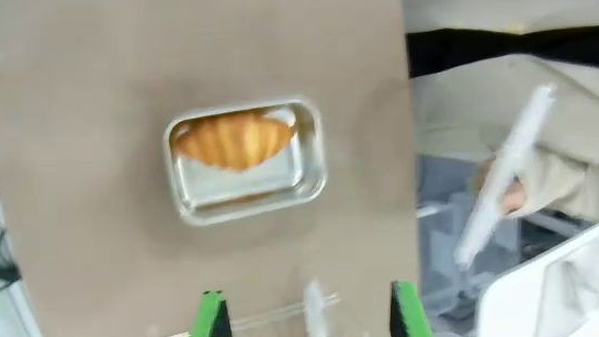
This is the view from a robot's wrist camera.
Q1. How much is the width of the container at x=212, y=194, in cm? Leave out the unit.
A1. 14.2

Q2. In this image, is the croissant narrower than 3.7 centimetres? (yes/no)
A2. No

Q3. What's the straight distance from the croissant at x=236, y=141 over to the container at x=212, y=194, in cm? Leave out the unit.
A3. 8.1

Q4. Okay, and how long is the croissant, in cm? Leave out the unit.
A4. 14.1

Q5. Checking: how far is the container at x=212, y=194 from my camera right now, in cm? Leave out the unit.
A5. 49.4

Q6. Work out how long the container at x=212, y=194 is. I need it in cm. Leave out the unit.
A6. 20.1

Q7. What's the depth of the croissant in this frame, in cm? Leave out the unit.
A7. 45.8

